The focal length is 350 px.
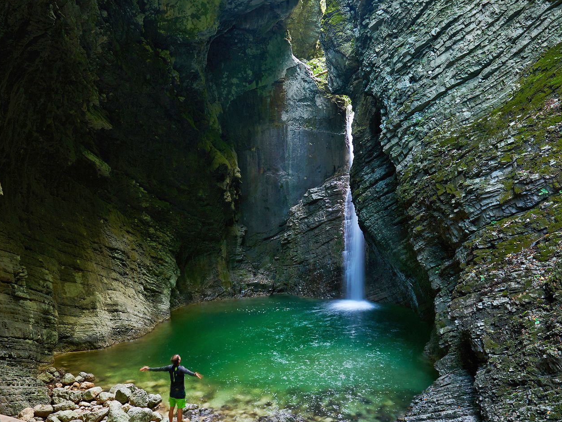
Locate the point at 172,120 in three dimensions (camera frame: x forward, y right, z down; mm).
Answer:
(17287, -5303, -4249)

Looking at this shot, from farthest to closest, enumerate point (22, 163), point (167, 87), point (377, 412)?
point (167, 87), point (22, 163), point (377, 412)

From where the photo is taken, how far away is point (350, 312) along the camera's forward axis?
1721 cm

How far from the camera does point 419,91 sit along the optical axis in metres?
12.8

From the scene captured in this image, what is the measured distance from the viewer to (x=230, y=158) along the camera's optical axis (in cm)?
2217

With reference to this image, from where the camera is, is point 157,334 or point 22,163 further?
point 157,334

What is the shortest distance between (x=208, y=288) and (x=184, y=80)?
11456 millimetres

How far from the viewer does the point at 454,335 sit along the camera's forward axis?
837 cm

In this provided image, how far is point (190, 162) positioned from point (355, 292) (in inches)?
470

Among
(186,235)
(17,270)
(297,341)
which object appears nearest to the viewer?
(17,270)

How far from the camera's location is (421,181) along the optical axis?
452 inches

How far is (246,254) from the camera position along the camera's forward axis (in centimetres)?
2314

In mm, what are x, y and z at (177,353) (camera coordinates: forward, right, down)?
(11491, -3552, 4887)

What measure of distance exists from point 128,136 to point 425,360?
47.7ft

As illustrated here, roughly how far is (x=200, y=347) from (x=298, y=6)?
2498cm

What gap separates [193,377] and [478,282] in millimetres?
7577

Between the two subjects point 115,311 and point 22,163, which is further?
point 115,311

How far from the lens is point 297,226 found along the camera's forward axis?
76.2ft

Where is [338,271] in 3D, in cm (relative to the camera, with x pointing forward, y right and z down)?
(2173, 349, 382)

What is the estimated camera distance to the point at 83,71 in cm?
1270

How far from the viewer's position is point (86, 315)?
11.2m

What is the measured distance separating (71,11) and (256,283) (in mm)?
16327

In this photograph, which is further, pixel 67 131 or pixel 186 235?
pixel 186 235
